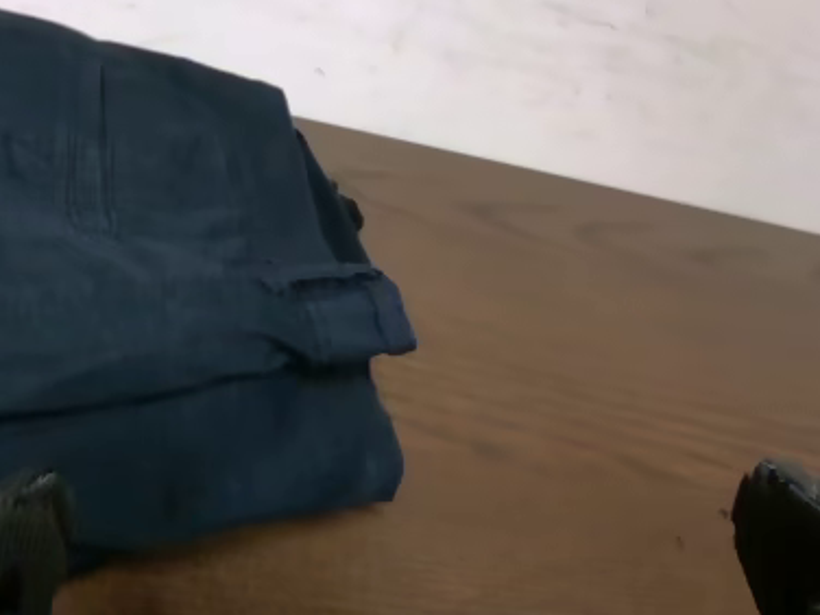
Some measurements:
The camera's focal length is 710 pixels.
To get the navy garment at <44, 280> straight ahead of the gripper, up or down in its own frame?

down

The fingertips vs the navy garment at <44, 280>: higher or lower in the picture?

lower

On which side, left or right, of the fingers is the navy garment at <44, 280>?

left

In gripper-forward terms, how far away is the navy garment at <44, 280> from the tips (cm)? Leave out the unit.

13.0

